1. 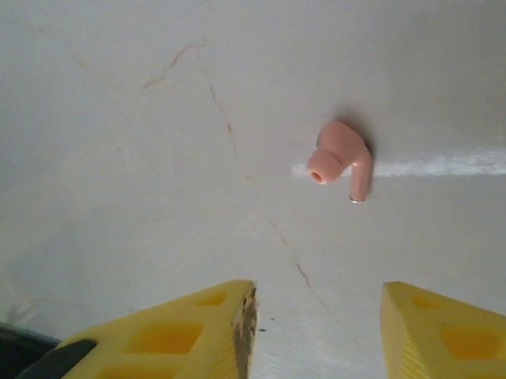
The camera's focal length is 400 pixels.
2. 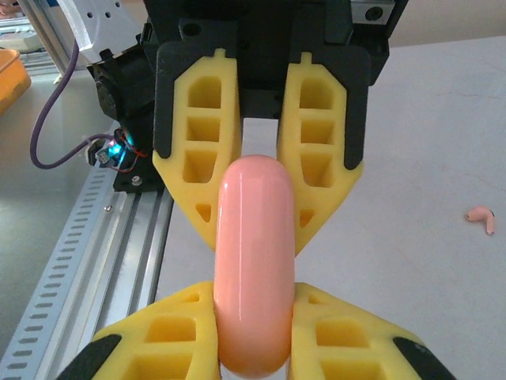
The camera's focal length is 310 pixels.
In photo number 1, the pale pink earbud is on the right.
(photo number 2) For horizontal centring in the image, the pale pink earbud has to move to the left.
